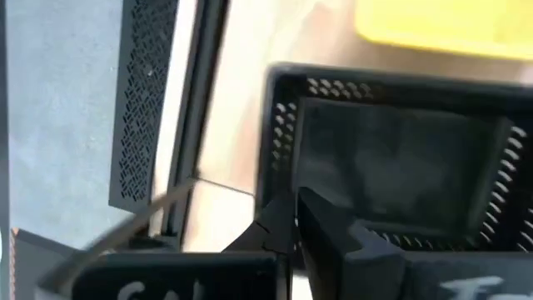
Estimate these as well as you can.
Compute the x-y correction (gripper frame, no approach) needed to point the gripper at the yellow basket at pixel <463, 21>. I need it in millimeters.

right 127, up 78

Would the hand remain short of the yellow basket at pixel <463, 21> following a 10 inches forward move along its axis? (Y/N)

N

